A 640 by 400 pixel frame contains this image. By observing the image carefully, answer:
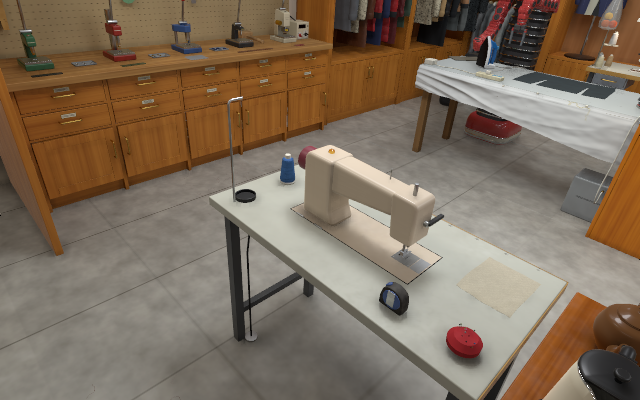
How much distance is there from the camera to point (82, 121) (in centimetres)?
253.9

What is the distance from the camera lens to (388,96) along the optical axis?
486.1 cm

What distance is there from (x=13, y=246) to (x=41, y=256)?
0.217m

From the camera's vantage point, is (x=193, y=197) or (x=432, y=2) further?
(x=432, y=2)

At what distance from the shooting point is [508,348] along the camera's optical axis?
37.83 inches

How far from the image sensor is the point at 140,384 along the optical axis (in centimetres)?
164.6

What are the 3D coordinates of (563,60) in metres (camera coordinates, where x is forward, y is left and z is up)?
(5.251, -3.162, 1.812)

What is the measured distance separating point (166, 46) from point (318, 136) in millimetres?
1560

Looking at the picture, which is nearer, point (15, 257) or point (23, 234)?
point (15, 257)

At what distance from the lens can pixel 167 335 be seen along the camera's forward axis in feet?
6.102

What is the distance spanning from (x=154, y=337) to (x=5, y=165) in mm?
1900

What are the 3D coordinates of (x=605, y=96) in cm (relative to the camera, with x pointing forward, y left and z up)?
(283.5, -200.2, 72.6)

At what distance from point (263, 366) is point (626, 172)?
2.398m

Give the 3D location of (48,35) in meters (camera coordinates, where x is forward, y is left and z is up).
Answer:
(2.717, 1.825, 1.106)

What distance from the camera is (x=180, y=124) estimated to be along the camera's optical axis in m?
2.999

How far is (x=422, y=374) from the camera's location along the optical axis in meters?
1.760

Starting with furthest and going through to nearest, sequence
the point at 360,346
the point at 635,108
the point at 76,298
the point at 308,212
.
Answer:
the point at 635,108 → the point at 76,298 → the point at 360,346 → the point at 308,212

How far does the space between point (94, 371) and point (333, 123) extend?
10.679 feet

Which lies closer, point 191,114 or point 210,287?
point 210,287

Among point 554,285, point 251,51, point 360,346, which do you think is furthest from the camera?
point 251,51

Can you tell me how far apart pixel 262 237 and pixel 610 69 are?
414.8 cm

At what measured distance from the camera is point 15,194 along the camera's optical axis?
2.800 metres

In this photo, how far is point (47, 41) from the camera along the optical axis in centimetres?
272.7
